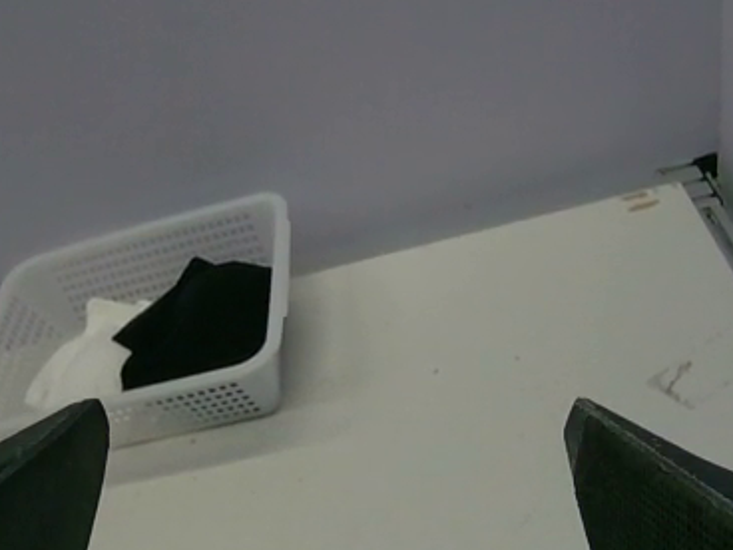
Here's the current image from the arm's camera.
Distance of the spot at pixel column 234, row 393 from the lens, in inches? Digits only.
28.2
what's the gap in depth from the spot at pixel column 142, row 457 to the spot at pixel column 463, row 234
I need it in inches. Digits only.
4.8
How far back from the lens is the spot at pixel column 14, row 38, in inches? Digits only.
29.0
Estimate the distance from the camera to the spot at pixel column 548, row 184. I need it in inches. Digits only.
34.5
